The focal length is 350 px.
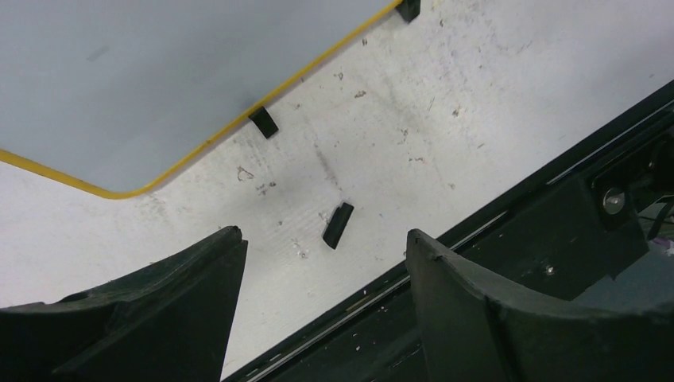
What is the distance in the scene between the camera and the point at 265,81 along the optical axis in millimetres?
246

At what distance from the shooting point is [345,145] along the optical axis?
0.30 meters

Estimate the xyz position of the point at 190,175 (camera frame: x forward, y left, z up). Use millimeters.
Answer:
(276, 117, 16)

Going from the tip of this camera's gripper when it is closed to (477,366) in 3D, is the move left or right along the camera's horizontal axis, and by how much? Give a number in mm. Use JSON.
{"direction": "right", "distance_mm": 35}

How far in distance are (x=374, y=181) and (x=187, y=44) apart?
187mm

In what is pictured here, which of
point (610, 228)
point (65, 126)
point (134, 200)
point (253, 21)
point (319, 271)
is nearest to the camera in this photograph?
point (65, 126)

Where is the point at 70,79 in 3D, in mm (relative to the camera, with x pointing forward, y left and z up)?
(158, 123, 54)

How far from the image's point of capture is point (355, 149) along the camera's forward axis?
1.005 ft

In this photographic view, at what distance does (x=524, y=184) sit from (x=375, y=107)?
18.1cm

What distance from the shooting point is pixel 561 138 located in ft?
1.17

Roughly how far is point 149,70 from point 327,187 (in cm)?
16.5

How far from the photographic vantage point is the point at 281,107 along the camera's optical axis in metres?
0.29

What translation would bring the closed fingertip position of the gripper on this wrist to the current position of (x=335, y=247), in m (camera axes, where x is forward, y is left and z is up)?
(0.155, -0.006, -0.029)

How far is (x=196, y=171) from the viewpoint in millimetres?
277

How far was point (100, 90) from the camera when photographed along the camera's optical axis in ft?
0.56

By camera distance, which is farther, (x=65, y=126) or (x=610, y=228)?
(x=610, y=228)

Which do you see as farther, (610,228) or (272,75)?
(610,228)

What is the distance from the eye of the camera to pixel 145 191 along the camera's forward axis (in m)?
0.25

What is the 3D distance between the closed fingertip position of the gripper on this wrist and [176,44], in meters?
0.13

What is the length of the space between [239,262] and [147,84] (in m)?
0.12

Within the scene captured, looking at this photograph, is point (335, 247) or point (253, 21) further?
point (335, 247)

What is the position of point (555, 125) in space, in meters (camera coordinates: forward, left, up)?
(0.353, -0.228, 0.073)

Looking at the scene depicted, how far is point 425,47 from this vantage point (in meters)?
0.31

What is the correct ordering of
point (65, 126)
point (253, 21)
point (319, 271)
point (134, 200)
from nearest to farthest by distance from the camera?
1. point (65, 126)
2. point (253, 21)
3. point (134, 200)
4. point (319, 271)

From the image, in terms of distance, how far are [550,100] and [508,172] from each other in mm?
86

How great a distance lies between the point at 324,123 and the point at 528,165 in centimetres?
21.7

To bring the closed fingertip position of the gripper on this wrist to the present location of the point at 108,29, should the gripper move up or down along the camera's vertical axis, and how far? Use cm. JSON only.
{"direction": "up", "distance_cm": 9.1}
